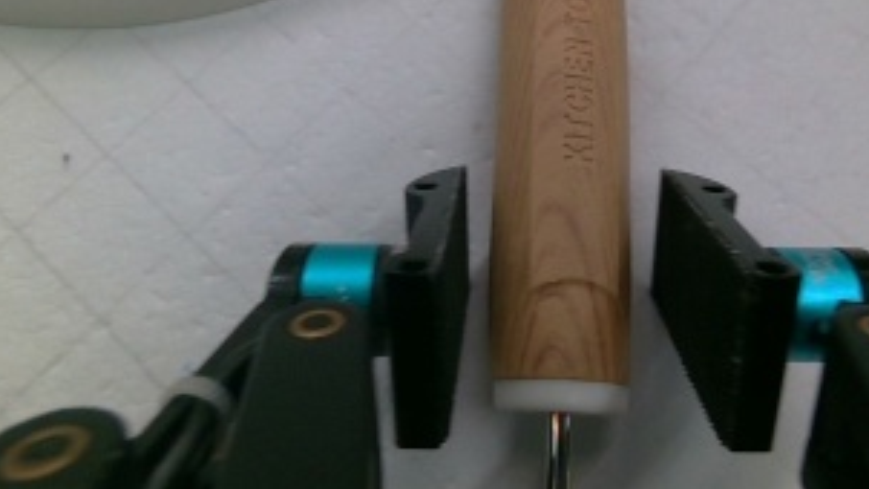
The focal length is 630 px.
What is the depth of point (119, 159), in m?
0.118
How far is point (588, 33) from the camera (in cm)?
9.5
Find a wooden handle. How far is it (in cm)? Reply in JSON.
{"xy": [559, 228], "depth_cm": 8.3}
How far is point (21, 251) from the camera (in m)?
0.112
